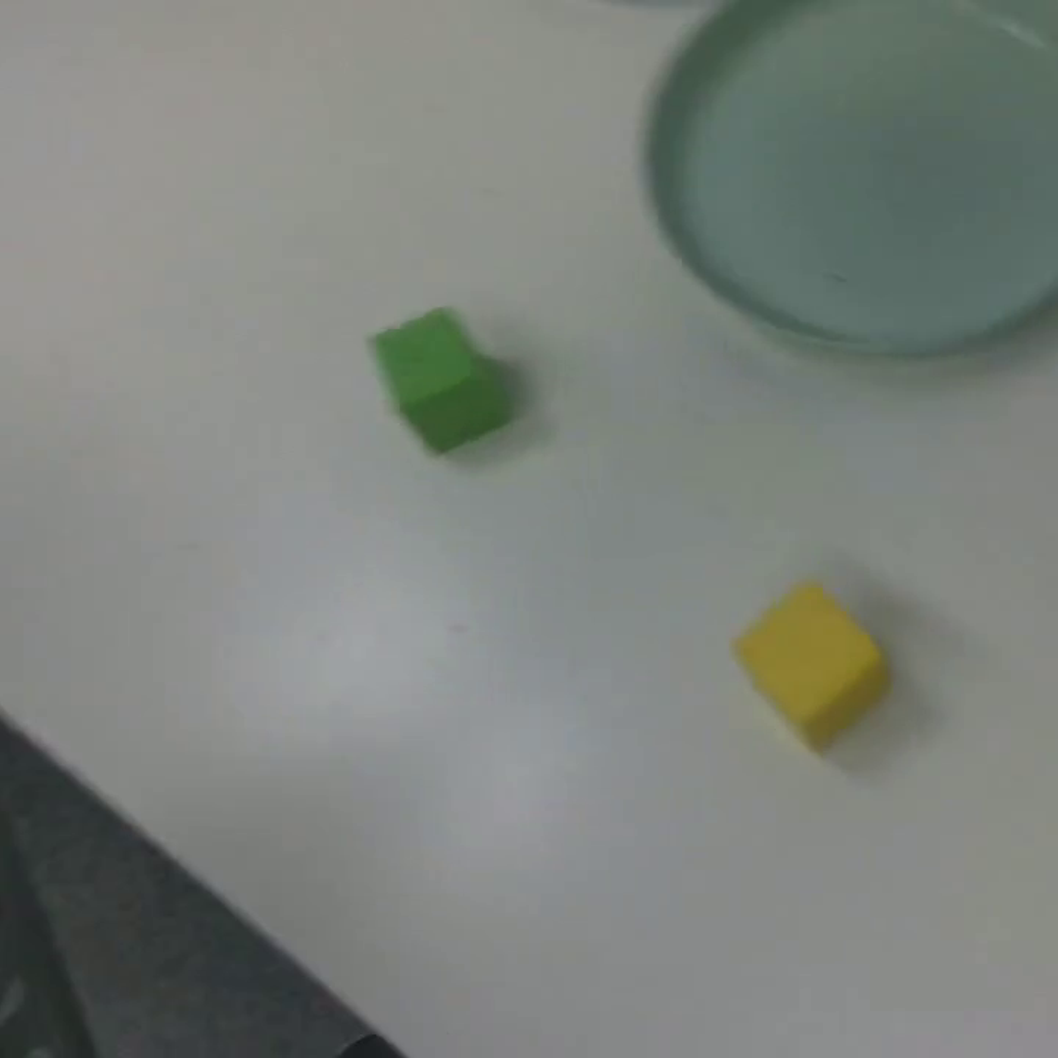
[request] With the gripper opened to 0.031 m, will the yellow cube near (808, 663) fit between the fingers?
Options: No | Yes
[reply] No
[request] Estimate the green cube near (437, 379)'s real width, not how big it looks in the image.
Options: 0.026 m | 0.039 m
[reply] 0.039 m
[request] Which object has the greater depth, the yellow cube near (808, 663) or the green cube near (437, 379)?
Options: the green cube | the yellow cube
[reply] the green cube
